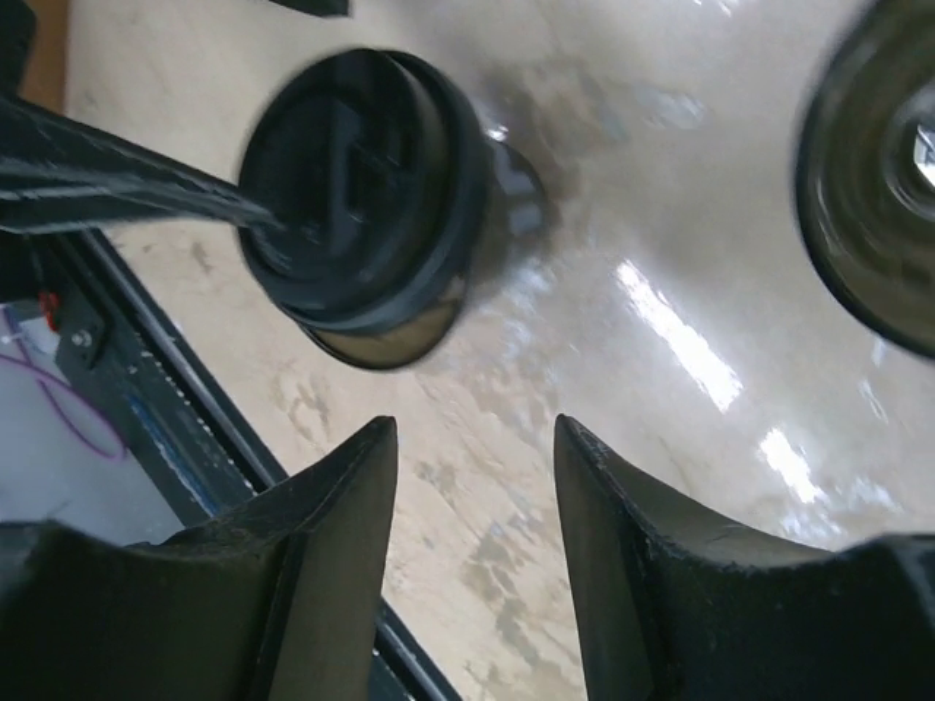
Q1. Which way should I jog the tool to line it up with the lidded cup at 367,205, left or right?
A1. left

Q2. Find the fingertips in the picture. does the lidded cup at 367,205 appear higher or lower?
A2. higher

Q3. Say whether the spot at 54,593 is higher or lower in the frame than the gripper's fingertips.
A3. lower

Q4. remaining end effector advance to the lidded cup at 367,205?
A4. roughly 5.3 centimeters

